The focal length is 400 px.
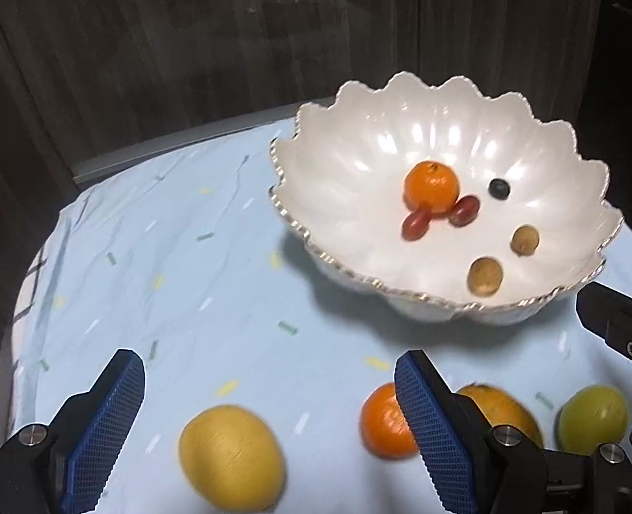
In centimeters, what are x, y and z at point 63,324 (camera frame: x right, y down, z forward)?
(-20.3, 5.7, 27.5)

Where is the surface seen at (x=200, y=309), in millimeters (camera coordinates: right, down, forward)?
(-85, 39, 288)

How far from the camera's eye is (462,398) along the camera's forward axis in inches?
3.61

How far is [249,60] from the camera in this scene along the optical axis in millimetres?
507

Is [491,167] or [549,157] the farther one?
[491,167]

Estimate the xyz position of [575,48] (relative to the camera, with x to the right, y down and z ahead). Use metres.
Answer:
(0.541, -0.409, 0.603)

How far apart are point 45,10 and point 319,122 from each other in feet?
1.289

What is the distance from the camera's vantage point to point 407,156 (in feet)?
1.251

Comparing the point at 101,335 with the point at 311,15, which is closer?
the point at 101,335

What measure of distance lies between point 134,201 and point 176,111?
219 mm

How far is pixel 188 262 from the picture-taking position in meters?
0.319

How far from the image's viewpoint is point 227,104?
1.796 feet

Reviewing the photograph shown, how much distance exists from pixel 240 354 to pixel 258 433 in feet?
0.271

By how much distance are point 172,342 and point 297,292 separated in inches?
3.88

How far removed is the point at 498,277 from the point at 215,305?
0.679 ft

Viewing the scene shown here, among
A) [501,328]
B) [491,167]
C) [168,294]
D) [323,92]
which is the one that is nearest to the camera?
[501,328]

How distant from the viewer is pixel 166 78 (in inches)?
19.21

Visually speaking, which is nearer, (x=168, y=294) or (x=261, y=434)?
(x=261, y=434)

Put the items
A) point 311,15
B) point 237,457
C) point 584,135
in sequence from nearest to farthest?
point 237,457, point 311,15, point 584,135

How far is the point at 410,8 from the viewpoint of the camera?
50.4cm

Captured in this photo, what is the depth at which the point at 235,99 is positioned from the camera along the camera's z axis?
1.791 feet

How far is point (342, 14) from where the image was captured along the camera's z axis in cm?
49.1

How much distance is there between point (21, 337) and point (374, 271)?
30.3 cm
